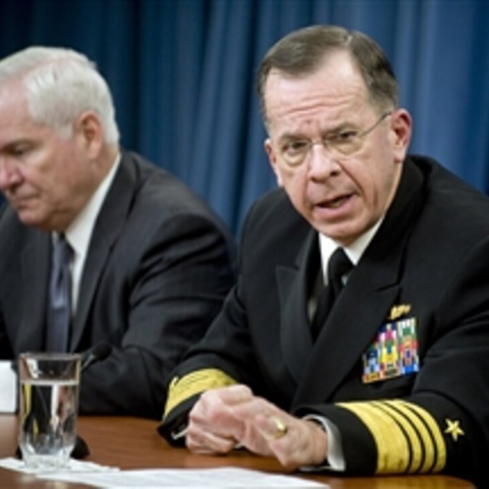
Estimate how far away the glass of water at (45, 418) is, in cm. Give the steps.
Edge pixels: (49, 353), (49, 469)
Physical size: about 18.8 cm
Size in the image = 469 - 353 = 116 px
Focal length: about 2490 px
Depth = focal length * physical size / size in the image = 2490 * 18.8 / 116 = 403.6 cm
